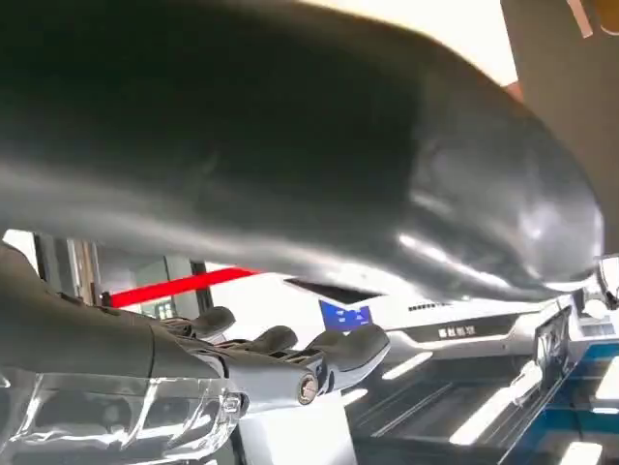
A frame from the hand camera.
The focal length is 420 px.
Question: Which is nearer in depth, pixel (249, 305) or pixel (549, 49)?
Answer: pixel (549, 49)

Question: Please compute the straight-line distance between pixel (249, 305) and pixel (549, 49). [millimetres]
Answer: 3418mm

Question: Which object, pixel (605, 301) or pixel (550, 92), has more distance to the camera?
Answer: pixel (605, 301)

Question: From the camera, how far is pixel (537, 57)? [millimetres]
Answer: 335mm

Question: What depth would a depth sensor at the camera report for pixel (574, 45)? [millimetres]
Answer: 319mm

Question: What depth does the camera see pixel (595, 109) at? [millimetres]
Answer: 295mm

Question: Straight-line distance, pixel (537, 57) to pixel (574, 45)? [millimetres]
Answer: 25mm

